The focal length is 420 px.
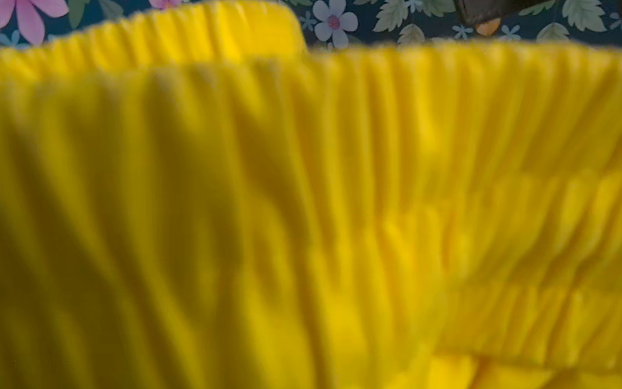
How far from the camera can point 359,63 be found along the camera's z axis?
0.05 metres

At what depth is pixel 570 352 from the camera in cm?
7.4

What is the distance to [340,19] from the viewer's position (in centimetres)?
77.2

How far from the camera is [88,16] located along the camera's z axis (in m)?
0.53
